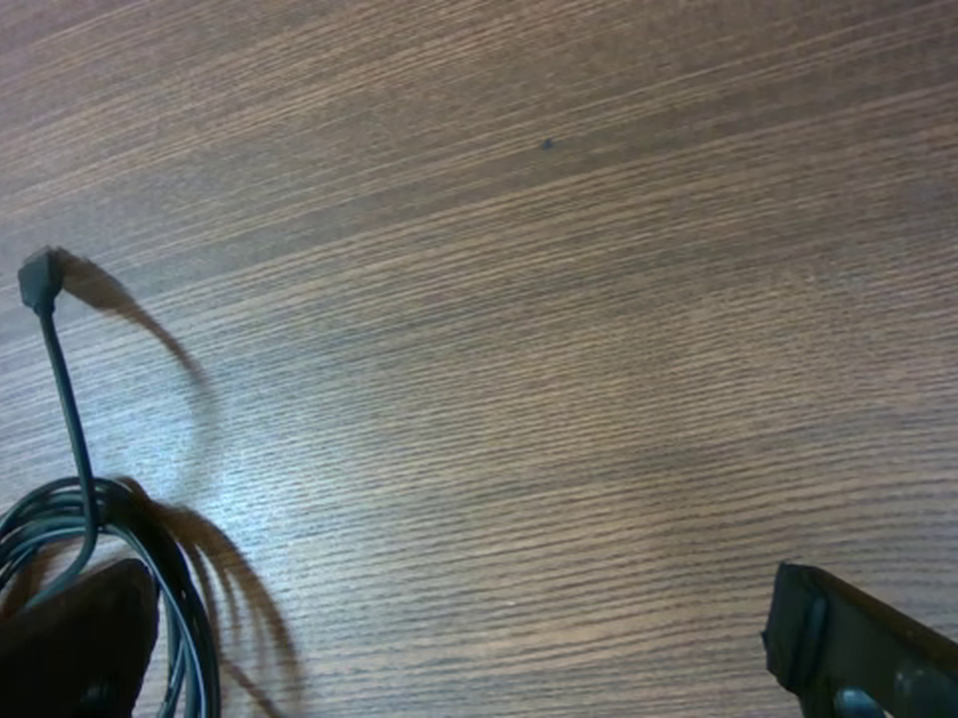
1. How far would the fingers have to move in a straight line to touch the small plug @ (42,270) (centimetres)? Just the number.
24.7
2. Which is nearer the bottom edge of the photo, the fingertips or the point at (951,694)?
the point at (951,694)
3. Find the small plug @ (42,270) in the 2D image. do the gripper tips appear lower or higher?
lower
